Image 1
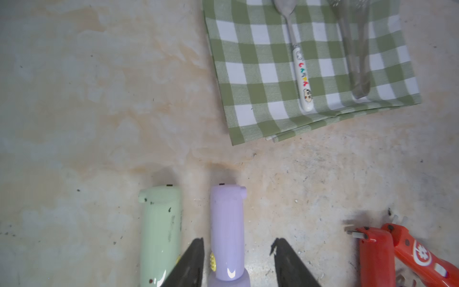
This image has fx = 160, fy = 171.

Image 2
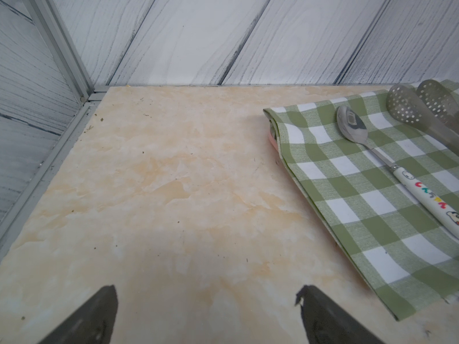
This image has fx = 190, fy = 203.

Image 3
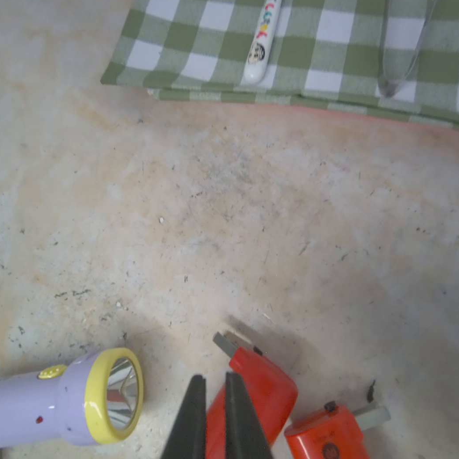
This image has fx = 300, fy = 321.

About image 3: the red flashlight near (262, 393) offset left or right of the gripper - 2 centimeters right
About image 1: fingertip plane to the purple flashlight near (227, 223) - 5 centimeters
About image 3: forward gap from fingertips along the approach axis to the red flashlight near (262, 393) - 3 centimeters
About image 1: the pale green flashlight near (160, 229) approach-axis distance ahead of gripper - 4 centimeters
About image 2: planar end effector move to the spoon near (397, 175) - 21 centimeters right, 0 centimeters up
